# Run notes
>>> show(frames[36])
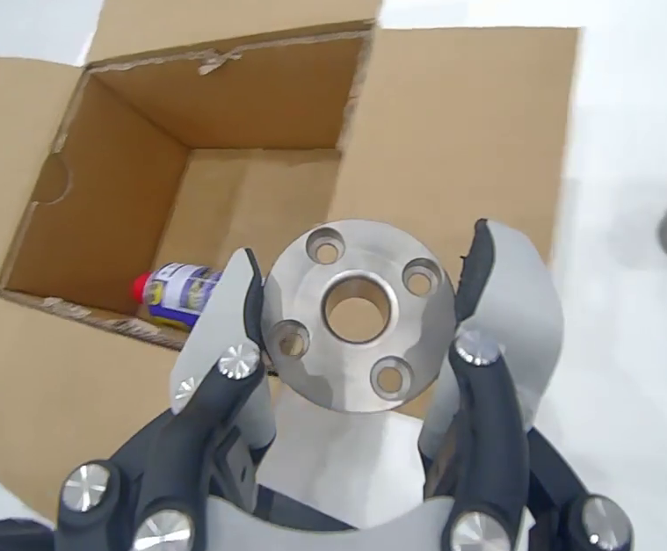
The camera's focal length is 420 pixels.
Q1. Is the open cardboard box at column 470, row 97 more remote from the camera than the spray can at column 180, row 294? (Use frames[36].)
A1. Nope

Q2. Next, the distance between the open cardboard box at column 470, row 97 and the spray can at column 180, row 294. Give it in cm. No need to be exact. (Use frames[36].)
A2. 30 cm

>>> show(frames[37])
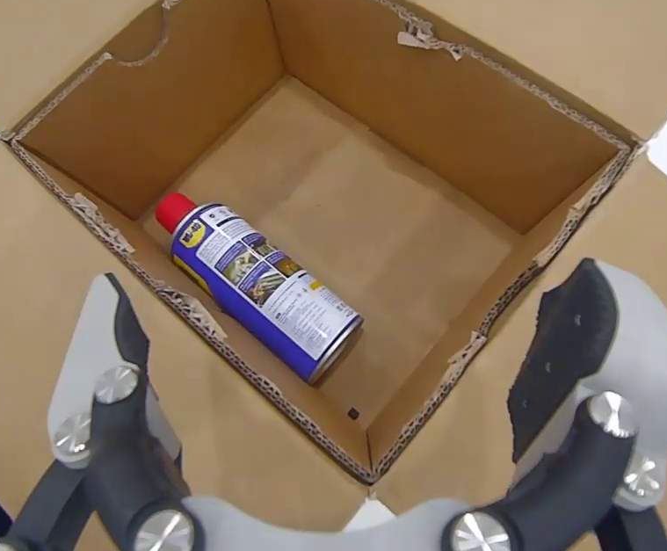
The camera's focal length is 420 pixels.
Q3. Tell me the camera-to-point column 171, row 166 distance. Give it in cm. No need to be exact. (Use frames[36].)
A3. 50 cm

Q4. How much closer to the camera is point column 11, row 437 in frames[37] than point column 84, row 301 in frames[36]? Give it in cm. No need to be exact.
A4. 23 cm

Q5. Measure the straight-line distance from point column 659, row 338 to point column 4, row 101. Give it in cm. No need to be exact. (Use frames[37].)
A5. 35 cm

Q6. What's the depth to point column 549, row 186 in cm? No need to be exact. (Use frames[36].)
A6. 21 cm

